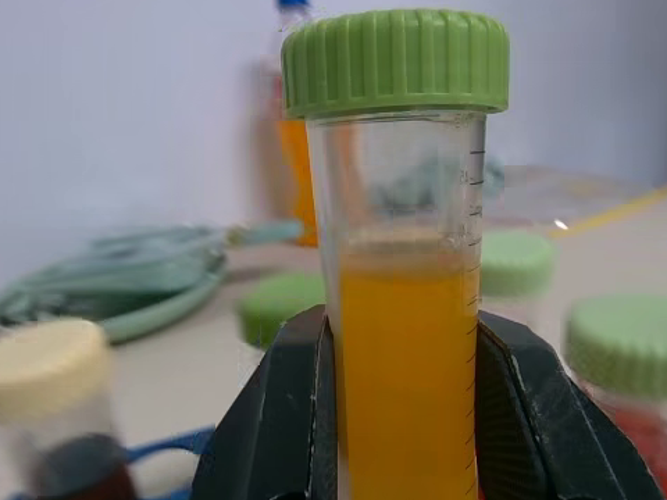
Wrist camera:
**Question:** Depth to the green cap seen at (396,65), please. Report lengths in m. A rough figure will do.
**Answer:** about 0.07 m

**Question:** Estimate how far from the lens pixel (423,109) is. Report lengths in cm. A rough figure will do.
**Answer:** about 7 cm

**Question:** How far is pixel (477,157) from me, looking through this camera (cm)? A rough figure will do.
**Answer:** about 8 cm

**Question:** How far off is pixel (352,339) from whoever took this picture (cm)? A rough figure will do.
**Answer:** about 8 cm

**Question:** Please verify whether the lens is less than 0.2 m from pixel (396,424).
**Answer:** yes

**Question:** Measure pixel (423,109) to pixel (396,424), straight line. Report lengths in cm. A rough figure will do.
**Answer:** about 5 cm

